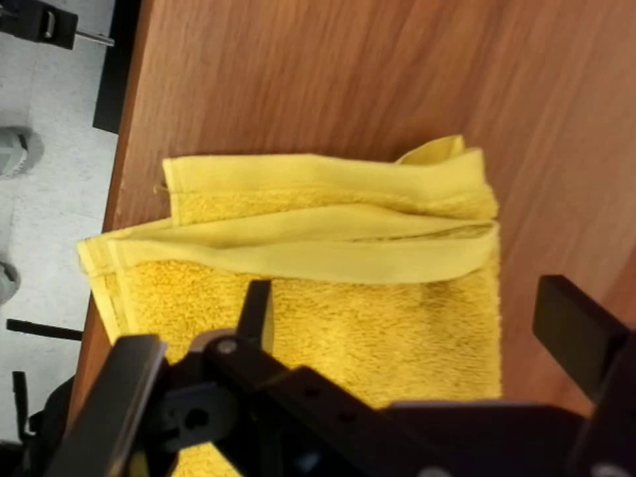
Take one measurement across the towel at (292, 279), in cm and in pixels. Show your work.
Physical size ≈ 17.1 cm
Endpoints: (93, 294), (498, 265)
Apparent size = √((498 − 93)² + (294 − 265)²) = 406 px
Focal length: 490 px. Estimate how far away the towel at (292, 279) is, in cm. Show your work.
Depth = focal length × physical size / apparent size = 490 × 17.1 / 406 = 20.6 cm
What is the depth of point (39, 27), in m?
0.278
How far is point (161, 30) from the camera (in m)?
0.192
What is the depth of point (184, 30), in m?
0.193
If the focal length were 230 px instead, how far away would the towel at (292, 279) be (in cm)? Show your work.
Depth = focal length × physical size / apparent size = 230 × 17.1 / 406 = 9.7 cm
